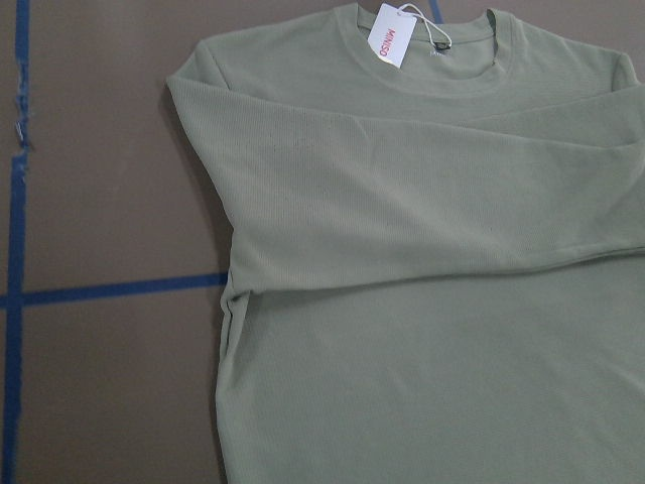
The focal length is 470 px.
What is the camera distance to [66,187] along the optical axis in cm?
34.7

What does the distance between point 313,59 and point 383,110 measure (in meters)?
0.081

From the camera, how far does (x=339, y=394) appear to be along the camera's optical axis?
343mm

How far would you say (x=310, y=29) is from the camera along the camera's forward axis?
0.456m

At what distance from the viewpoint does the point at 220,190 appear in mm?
373

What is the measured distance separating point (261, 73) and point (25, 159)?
0.671 feet

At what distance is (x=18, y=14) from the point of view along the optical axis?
0.385m

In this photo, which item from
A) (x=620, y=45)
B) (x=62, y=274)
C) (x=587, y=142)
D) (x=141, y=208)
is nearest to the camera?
(x=62, y=274)

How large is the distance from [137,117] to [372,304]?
0.794 ft

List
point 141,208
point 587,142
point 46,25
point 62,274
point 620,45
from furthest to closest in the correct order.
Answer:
point 620,45, point 587,142, point 46,25, point 141,208, point 62,274

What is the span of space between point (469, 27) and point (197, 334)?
43.1cm

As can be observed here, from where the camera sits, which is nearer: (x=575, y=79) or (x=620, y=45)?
(x=575, y=79)

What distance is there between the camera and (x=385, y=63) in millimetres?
465

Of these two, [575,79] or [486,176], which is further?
[575,79]

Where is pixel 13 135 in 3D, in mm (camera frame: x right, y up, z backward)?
(-232, 82, -350)

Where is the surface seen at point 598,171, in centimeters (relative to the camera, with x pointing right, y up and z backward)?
(28.6, 7.6, -48.6)

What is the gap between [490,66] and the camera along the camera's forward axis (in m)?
0.502

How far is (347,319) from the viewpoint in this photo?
1.193 ft

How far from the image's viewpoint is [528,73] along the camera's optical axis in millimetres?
513

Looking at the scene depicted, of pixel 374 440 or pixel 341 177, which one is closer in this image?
pixel 374 440

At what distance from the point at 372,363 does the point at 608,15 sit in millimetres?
549

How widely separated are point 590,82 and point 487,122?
0.168 metres

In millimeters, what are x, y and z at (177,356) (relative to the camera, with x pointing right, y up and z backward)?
(-101, -78, -326)
